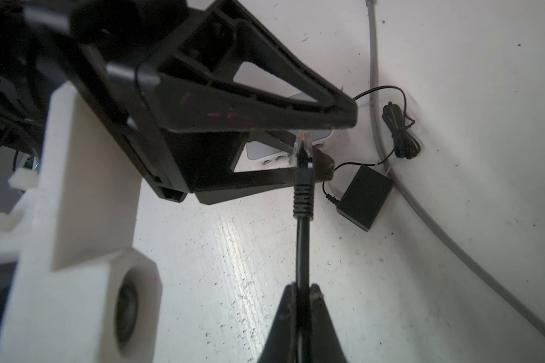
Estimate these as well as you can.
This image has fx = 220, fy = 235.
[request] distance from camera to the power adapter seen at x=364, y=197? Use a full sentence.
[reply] The power adapter seen at x=364, y=197 appears at a camera distance of 20.1 centimetres.
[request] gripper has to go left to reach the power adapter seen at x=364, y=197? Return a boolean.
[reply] false
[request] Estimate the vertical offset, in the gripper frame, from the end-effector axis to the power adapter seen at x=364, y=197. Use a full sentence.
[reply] In the gripper's frame, the vertical correction needed to align with the power adapter seen at x=364, y=197 is 2.3 centimetres down.
